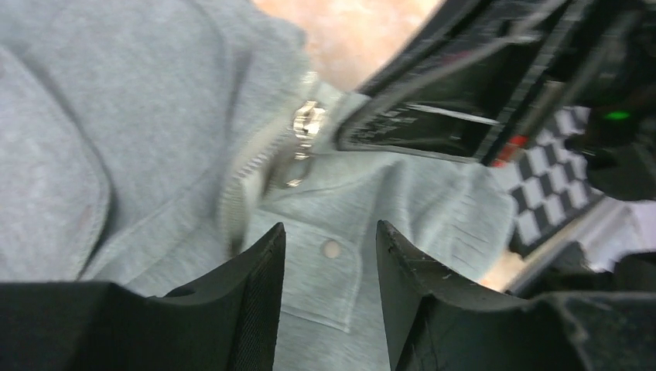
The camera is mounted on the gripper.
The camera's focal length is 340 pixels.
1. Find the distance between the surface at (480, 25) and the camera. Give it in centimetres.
14.1 cm.
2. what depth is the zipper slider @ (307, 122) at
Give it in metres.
0.132 m.
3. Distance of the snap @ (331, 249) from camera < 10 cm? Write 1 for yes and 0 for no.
0
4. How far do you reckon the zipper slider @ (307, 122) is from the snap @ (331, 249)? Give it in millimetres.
169 mm.
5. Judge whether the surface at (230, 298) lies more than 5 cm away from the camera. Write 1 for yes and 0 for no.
1
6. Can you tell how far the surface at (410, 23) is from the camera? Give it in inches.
16.2 in.
